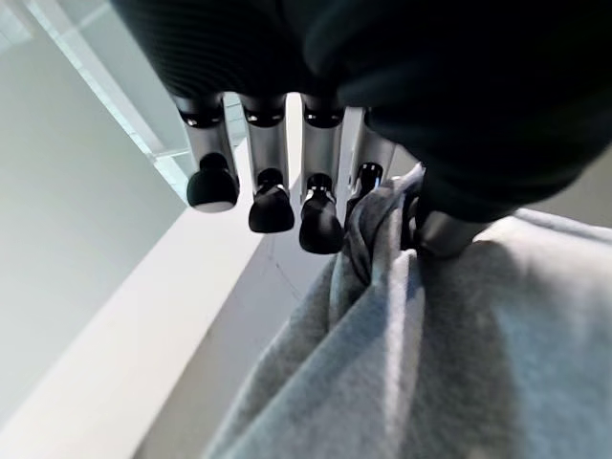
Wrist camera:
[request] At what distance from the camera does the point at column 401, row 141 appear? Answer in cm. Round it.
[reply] Approx. 7 cm.
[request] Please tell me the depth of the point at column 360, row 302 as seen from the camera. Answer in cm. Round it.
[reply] Approx. 8 cm.
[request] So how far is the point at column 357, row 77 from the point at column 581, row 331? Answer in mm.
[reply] Approx. 79 mm.
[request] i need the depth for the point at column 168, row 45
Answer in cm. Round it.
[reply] Approx. 7 cm.
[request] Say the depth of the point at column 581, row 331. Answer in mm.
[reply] Approx. 72 mm.
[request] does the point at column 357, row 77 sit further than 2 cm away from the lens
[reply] Yes.
